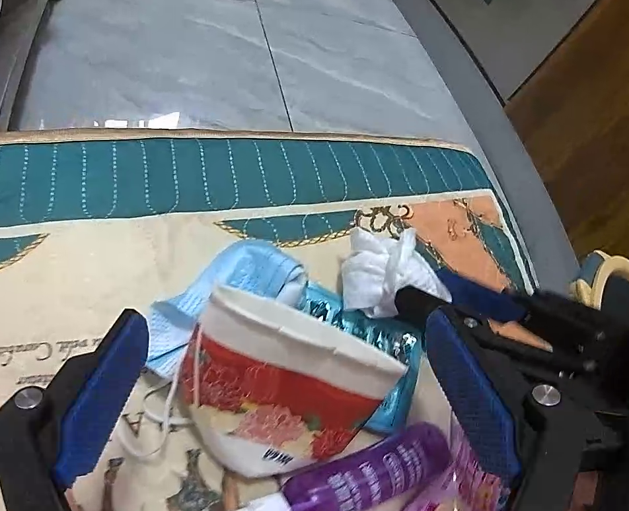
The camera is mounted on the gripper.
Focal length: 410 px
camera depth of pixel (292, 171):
0.260 m
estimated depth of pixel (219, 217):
0.228 m
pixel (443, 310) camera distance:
0.114 m
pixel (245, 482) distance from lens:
0.177 m
